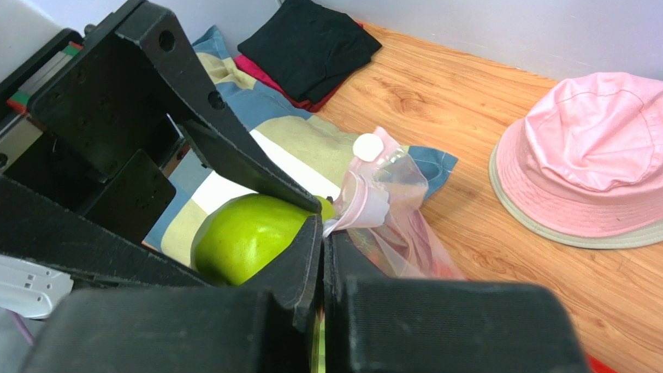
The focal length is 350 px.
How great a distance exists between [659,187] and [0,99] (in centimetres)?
55.4

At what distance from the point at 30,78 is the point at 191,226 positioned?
1.323ft

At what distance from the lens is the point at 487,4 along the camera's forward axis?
1.891 feet

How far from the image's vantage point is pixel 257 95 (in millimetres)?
604

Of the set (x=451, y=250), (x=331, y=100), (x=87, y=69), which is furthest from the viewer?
(x=331, y=100)

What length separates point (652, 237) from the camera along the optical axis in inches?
18.11

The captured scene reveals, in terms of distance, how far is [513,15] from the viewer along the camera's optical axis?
22.15 inches

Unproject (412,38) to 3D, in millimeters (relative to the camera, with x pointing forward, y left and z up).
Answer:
(747, -171, 315)

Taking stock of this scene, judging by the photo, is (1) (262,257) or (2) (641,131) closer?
(1) (262,257)

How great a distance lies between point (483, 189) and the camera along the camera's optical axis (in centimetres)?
55.6

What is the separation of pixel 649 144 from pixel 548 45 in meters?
0.242

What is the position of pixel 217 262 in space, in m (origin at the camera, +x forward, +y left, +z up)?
(0.173, 0.057, -0.038)

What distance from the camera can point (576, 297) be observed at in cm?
45.8

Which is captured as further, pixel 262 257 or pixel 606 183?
pixel 606 183

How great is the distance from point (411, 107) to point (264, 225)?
55.2cm

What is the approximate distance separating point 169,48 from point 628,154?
48.6 cm

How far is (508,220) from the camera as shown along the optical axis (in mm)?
524

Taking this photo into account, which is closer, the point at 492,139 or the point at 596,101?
the point at 596,101

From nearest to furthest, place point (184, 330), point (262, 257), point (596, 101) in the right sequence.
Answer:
point (184, 330)
point (262, 257)
point (596, 101)

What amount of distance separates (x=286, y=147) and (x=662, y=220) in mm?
498

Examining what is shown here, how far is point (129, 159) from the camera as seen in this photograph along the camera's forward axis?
155 mm

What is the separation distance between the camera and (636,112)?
41.5 cm

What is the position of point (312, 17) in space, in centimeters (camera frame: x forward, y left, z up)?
(79.8, 4.5, 38.8)
